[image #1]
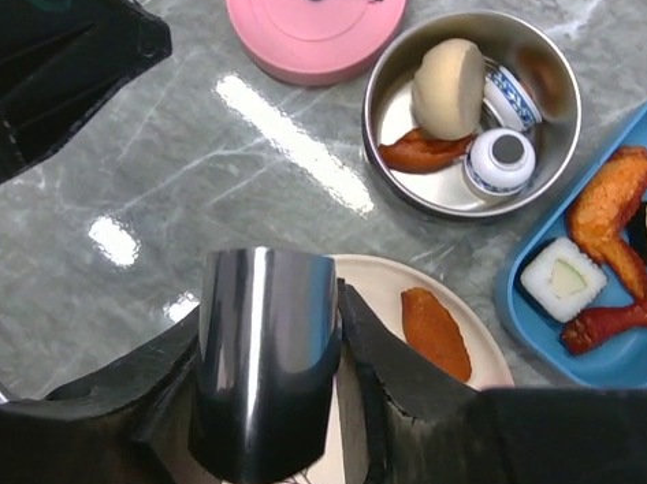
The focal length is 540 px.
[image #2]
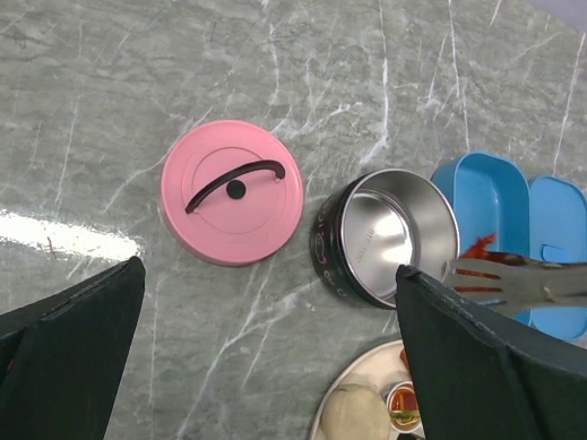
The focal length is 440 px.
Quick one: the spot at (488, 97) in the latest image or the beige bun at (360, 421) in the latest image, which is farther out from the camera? the spot at (488, 97) in the latest image
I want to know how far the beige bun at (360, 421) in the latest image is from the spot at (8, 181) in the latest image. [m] 0.325 m
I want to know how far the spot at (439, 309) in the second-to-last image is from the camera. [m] 0.332 m
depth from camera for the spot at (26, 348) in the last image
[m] 0.083 m
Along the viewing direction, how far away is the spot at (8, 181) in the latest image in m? 0.322 m
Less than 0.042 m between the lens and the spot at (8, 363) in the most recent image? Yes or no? no
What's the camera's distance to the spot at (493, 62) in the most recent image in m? 0.541 m
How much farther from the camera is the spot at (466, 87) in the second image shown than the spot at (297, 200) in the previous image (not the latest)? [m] 0.153 m
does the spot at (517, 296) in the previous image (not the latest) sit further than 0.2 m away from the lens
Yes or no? yes
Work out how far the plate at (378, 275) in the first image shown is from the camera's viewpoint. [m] 0.347 m
